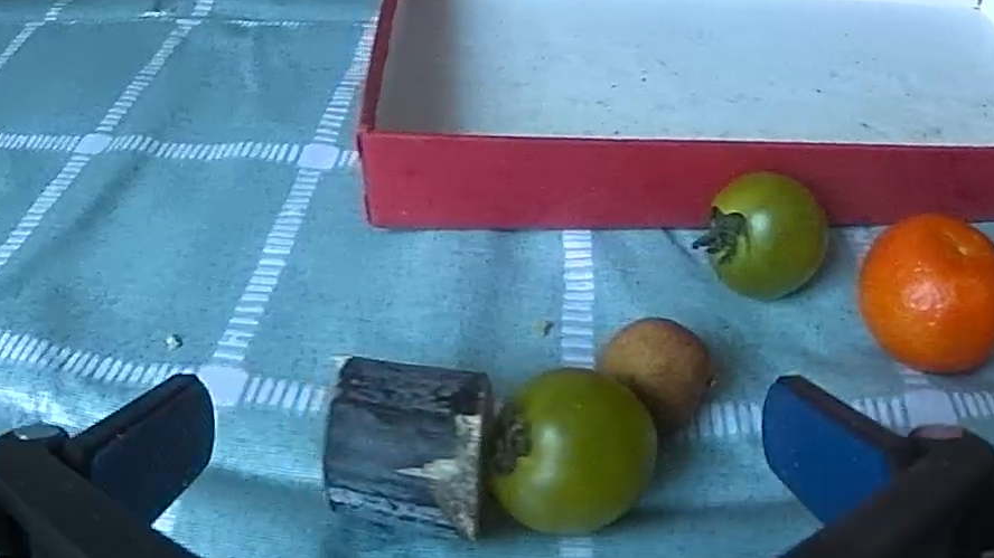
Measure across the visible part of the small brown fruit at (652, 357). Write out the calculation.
Physical span ~ 2.6 cm
Edge pixels: (621, 328), (702, 405)
Span in the image = sqrt((702 - 621)**2 + (405 - 328)**2) = 112 px
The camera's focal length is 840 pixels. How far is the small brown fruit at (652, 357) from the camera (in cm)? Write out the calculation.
Distance from the camera = focal length * physical span / span in the image = 840 * 2.6 / 112 = 19.5 cm
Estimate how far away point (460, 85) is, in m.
0.32
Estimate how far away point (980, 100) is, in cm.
32.3
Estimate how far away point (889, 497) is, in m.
0.08
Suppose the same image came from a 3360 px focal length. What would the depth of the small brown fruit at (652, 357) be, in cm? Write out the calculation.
Distance from the camera = focal length * physical span / span in the image = 3360 * 2.6 / 112 = 78.0 cm
